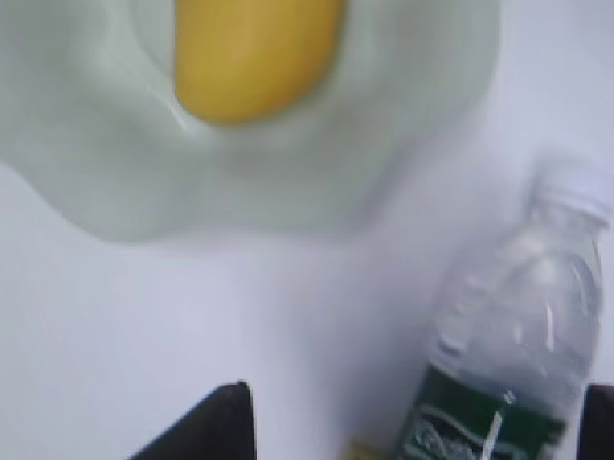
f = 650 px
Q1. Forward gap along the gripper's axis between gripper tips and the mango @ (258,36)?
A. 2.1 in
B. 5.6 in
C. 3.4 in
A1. B. 5.6 in

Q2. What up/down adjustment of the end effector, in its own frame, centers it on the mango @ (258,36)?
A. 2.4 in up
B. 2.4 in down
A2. A. 2.4 in up

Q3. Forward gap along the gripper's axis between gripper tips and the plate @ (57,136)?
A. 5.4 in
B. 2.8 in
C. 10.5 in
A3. A. 5.4 in

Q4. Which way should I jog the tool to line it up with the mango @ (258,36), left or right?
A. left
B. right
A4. A. left

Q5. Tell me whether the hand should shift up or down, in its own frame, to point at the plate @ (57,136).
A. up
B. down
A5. A. up

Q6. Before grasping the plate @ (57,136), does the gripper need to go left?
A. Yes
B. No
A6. A. Yes

